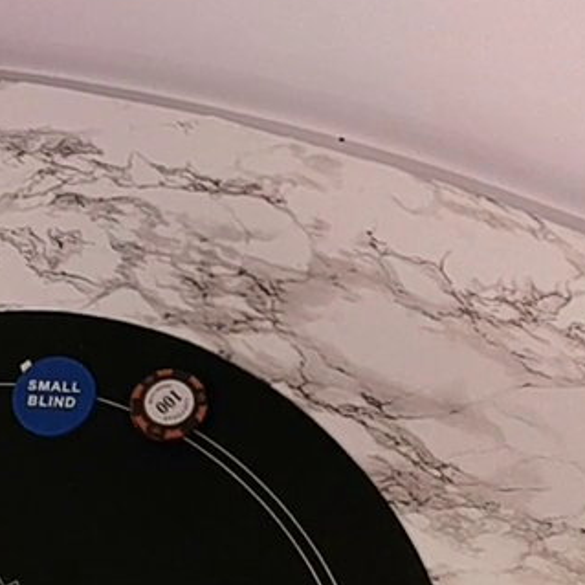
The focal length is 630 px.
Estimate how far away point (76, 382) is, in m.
0.352
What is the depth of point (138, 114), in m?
0.478
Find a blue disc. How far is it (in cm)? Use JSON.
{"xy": [55, 395], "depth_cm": 34.8}
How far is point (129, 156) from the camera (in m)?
0.454
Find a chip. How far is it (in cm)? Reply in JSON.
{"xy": [169, 400], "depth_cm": 33.3}
